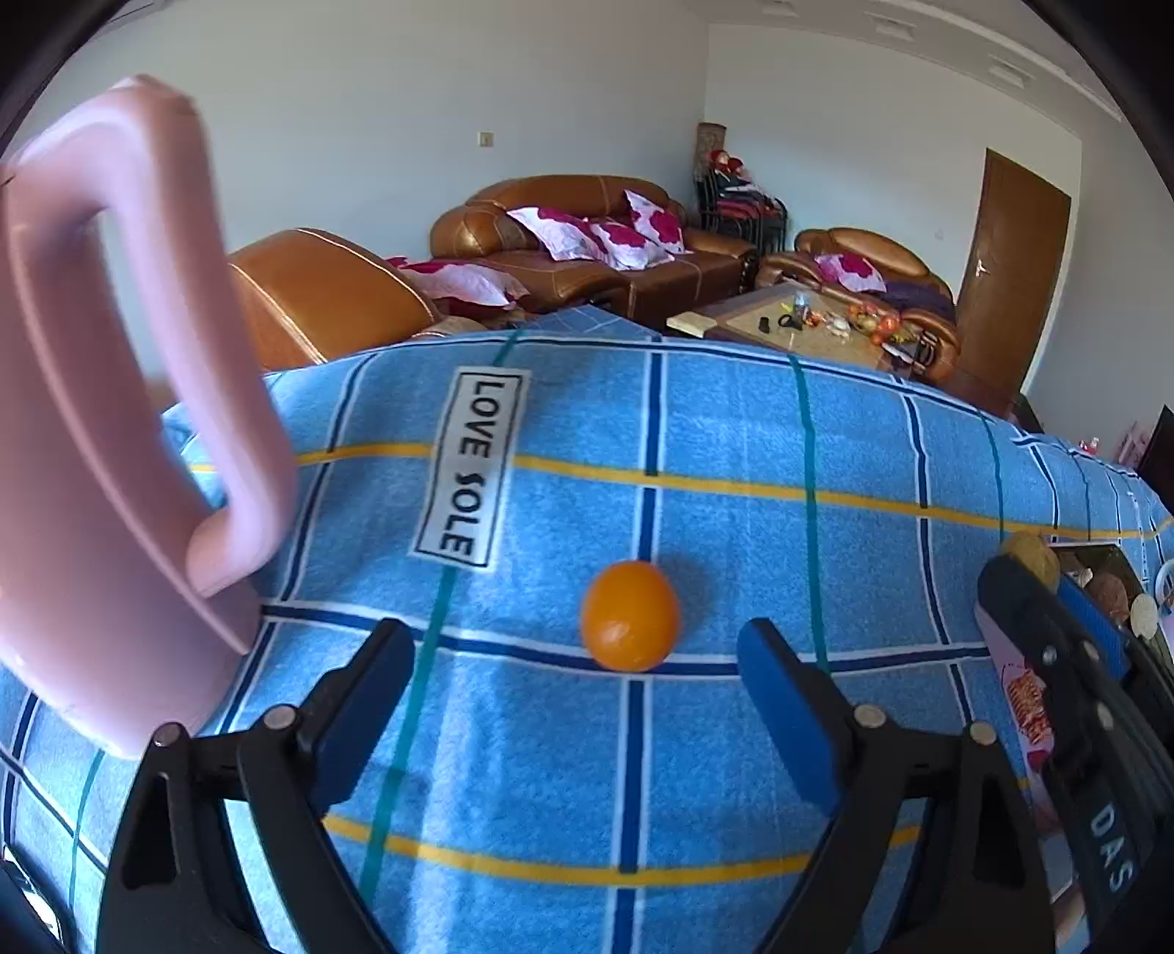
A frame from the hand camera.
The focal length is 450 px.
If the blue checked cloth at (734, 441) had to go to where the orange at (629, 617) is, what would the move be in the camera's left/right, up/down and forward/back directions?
Left by 5.8 centimetres, down by 6.7 centimetres and back by 5.7 centimetres

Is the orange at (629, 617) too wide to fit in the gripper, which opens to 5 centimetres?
No

